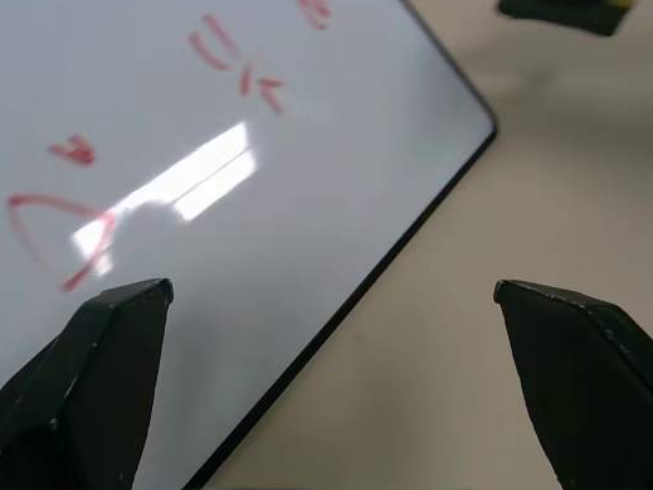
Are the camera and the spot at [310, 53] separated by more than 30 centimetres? no
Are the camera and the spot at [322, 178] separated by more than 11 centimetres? yes
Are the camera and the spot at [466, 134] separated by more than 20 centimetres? yes
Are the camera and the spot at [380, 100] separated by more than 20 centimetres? yes
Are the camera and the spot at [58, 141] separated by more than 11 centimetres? yes
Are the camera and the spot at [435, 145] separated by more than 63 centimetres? no
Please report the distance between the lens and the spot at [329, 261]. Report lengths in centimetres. 20.7 centimetres
